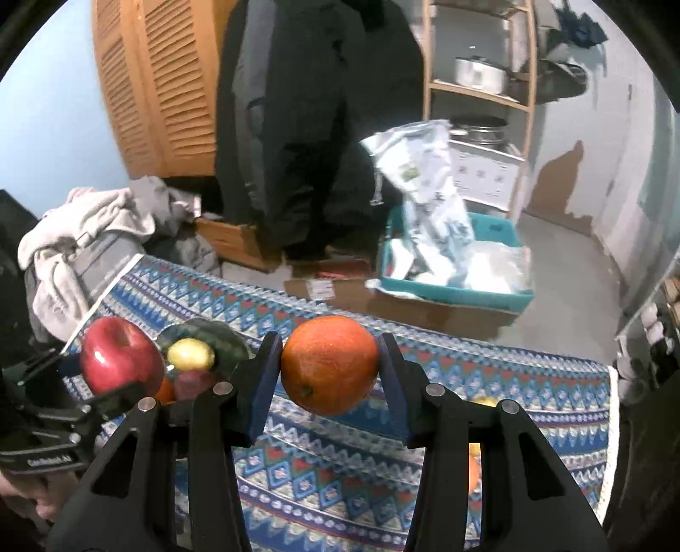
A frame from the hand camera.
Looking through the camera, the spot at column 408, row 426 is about 6.1 cm away.
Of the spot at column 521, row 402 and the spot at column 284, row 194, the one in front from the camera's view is the spot at column 521, row 402.
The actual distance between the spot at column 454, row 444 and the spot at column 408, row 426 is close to 1.5 cm.
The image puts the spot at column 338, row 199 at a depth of 64.1 cm.
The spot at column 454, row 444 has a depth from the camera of 4.9 cm.
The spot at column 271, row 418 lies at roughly 29.9 cm from the camera.
